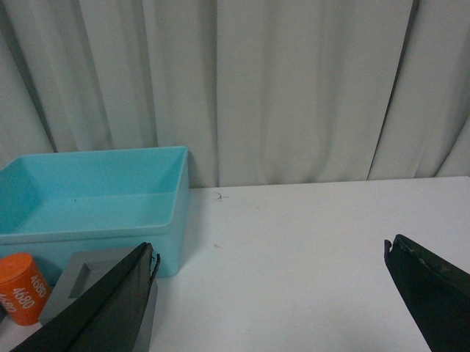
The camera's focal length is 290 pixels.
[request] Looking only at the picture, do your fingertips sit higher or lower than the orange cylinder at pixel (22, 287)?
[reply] Higher
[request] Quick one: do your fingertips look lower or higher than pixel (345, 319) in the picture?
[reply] Higher
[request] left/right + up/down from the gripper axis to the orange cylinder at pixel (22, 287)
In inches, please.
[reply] Left 9.9 in, down 8.0 in
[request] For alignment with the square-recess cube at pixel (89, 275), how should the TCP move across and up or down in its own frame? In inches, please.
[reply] Left 7.1 in, down 7.7 in
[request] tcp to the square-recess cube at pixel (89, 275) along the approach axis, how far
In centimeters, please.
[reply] Approximately 16.0 cm
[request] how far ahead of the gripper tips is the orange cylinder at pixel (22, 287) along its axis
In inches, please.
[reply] Approximately 5.8 in
